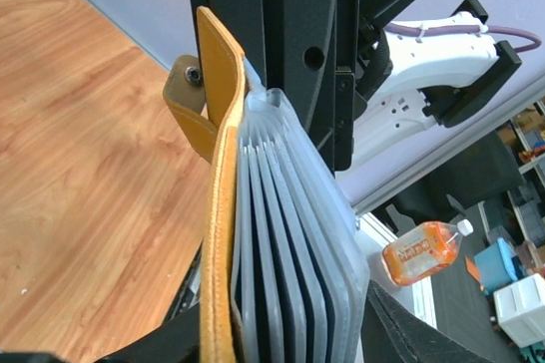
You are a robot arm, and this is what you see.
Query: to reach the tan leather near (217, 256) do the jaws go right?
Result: No.
